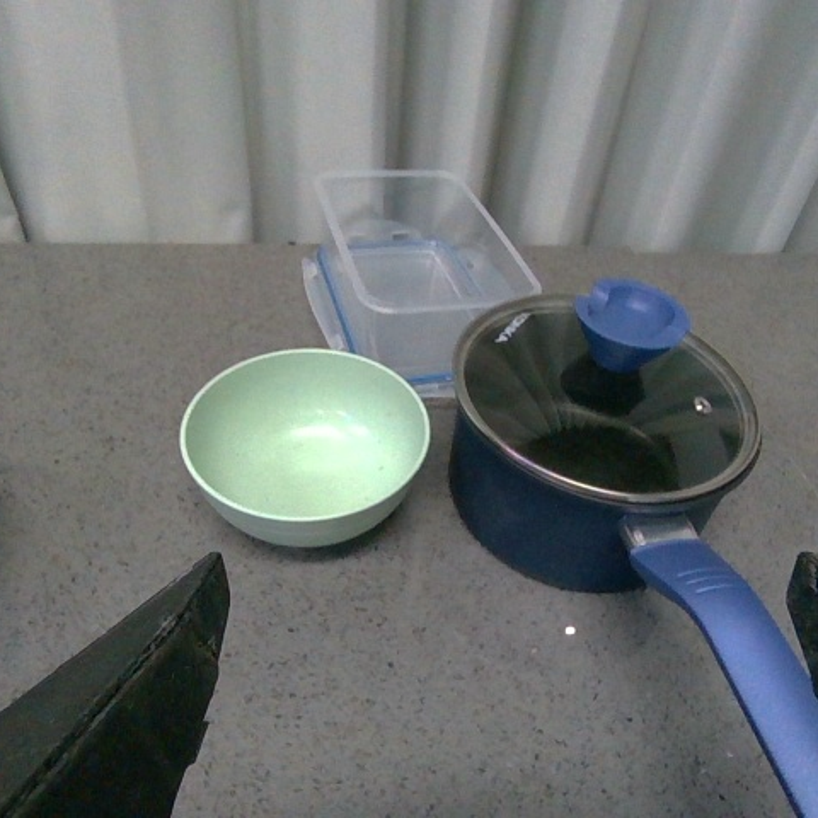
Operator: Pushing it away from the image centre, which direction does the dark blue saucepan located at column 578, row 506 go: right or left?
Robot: Right
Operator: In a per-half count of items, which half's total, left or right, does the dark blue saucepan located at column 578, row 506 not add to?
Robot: Left
